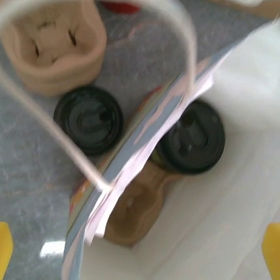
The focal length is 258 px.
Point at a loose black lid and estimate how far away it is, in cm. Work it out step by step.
Pixel: (88, 119)
Edges: (70, 137), (113, 98)
Span in pixels = sqrt((113 - 70)^2 + (137 - 98)^2) = 58 px
Actual span ≈ 7.8 cm
Distance = focal length * actual span / span in pixels = 258 * 7.8 / 58 = 34.7 cm
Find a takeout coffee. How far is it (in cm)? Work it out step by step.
Pixel: (190, 136)
Edges: (171, 171), (218, 115)
Span in pixels = sqrt((218 - 171)^2 + (171 - 115)^2) = 73 px
Actual span ≈ 8.3 cm
Distance = focal length * actual span / span in pixels = 258 * 8.3 / 73 = 29.3 cm
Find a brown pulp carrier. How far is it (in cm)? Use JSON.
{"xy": [131, 211], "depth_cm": 38.2}
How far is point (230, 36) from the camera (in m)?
0.43
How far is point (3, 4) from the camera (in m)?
0.26
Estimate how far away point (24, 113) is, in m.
0.37
